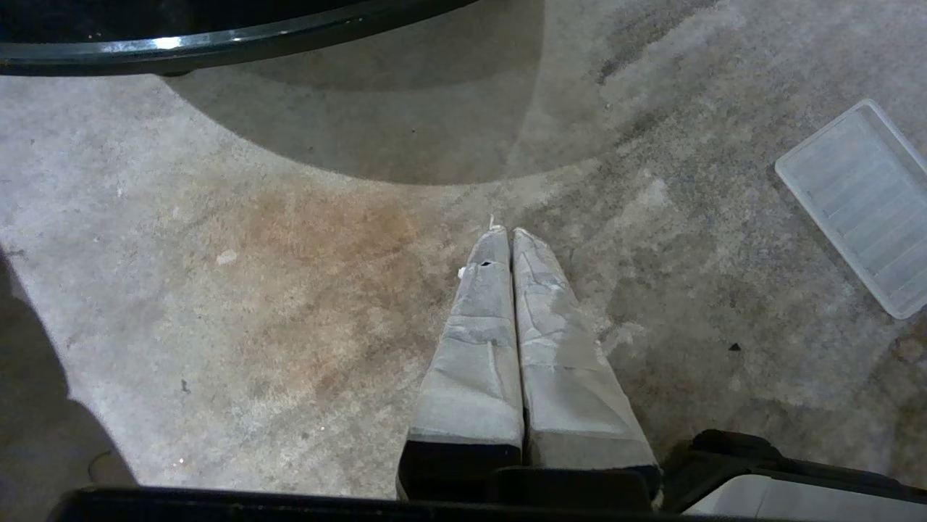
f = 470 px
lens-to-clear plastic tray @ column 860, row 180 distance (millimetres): 656
